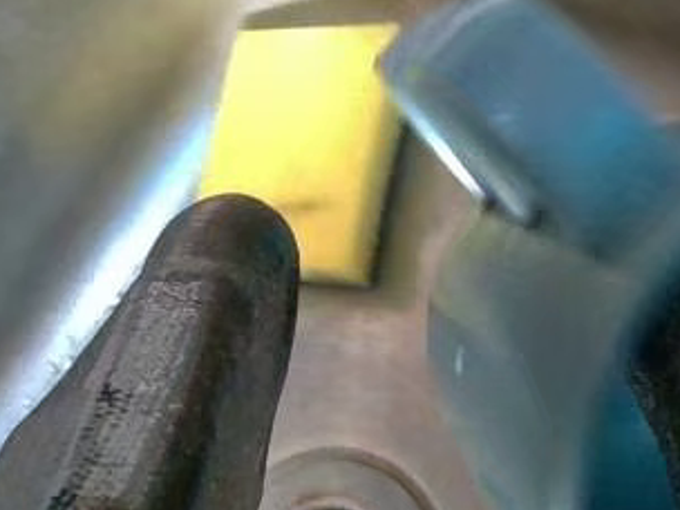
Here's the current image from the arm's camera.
<question>Which object lies further away from the lens, point (285, 305) or point (142, 381)?</question>
<answer>Point (285, 305)</answer>
<question>How far from the camera would you say point (520, 215) is?</question>
<answer>9.7 cm</answer>
<question>closer to camera: point (307, 39) or point (81, 397)?</question>
<answer>Point (81, 397)</answer>
<question>How far back from the lens is point (224, 437)?</question>
<answer>6.9 cm</answer>
<question>Quick check: how far is point (285, 305) from point (142, 381)?</question>
<answer>2.8 cm</answer>
